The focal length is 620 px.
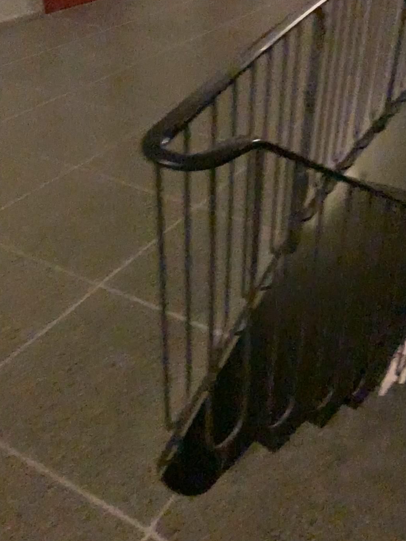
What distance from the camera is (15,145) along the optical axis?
125 inches

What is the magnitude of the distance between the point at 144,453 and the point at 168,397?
209 millimetres

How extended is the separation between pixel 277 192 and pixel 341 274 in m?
0.54

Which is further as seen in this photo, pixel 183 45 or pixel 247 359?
pixel 183 45

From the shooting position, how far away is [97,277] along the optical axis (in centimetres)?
228

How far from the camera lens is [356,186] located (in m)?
1.68

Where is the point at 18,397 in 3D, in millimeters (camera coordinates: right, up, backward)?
(-525, -360, -1814)

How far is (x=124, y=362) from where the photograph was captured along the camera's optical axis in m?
1.95

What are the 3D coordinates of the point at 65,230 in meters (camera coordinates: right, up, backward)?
(-0.56, 0.16, -2.53)

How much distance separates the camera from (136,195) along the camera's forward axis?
2.77m

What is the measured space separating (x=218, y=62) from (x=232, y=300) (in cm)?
255

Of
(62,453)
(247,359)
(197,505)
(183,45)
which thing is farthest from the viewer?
(183,45)

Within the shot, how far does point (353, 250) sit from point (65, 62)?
3.14 m

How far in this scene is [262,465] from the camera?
5.42 feet

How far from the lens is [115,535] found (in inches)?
58.2

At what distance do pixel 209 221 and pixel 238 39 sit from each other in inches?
119

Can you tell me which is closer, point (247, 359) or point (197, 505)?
point (197, 505)

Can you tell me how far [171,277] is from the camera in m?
2.26

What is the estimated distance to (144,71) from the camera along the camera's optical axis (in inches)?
163

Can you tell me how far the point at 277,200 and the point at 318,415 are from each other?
74cm

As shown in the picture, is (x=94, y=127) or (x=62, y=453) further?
(x=94, y=127)

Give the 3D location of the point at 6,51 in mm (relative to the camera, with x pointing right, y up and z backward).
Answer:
(-1425, 1593, -4469)

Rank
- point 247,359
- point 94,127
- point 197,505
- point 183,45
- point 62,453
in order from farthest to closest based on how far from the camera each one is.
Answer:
point 183,45 > point 94,127 > point 247,359 > point 62,453 > point 197,505
